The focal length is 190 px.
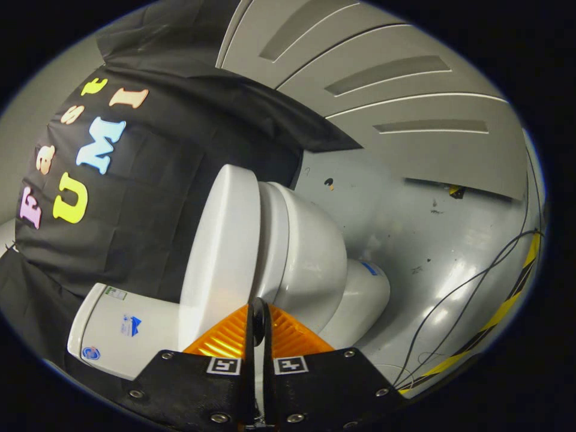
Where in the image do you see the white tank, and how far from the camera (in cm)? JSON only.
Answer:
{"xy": [125, 333], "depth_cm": 24.0}

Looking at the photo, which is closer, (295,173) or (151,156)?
(151,156)

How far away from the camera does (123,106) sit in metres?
0.73

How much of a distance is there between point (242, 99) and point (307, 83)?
1.05 metres

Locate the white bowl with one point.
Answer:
(313, 258)

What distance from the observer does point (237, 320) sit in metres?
0.11

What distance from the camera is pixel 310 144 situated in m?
1.20

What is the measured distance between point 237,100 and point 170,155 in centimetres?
59.9

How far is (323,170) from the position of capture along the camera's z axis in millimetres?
1074

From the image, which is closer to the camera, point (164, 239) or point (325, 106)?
point (325, 106)

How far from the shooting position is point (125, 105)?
73.5 cm

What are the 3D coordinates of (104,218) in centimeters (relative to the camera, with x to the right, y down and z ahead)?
(-119.8, 0.9, 83.4)

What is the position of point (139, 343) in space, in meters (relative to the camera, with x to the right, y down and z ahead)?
(-0.328, 0.346, 0.240)

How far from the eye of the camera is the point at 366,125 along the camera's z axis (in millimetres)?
317

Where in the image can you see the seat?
[273, 234]

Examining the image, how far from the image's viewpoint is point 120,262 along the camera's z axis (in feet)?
2.95

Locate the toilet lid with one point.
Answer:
(223, 240)

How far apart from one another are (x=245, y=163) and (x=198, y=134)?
39.3cm

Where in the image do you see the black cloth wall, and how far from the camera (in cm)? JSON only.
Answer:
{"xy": [156, 198], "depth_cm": 99.9}

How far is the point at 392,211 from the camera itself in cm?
62.0

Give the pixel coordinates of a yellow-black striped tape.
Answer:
[503,309]

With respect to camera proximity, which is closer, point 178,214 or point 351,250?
point 351,250

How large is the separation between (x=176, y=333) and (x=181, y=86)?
4.852 ft
